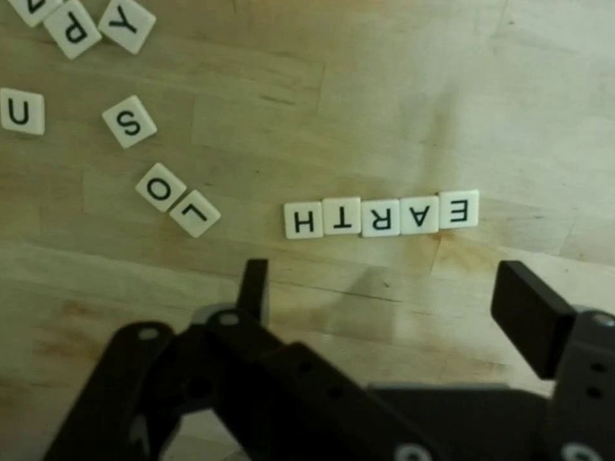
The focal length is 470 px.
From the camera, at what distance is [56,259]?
0.808 ft

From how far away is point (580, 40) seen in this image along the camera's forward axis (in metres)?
0.205

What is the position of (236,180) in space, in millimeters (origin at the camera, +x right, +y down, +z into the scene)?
(-35, -24, 229)

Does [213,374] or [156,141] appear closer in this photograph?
[213,374]

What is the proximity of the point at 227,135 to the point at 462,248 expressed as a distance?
0.130 m

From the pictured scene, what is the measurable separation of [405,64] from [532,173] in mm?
80

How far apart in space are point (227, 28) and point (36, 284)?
0.559 ft

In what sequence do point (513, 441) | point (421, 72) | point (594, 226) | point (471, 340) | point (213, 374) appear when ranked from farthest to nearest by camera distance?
point (471, 340), point (594, 226), point (421, 72), point (213, 374), point (513, 441)

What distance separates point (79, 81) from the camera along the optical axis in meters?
0.212

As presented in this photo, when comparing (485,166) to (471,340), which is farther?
(471,340)

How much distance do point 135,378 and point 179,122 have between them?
0.151 m

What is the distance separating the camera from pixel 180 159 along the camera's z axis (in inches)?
8.86

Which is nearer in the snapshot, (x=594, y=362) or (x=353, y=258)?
(x=594, y=362)

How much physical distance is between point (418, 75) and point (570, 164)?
84 millimetres

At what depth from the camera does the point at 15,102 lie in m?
0.211

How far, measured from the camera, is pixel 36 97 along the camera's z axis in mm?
211

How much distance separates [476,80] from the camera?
21.1 centimetres

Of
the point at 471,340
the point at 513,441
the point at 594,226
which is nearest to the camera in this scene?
the point at 513,441

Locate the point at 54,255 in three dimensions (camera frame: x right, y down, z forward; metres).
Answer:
(-0.135, 0.013, 0.245)

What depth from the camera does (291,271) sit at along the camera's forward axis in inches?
9.75

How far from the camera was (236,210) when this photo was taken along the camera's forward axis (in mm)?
235

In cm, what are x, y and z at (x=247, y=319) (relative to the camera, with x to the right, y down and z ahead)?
(-1.5, 2.2, 11.7)

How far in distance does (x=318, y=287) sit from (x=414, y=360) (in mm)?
72
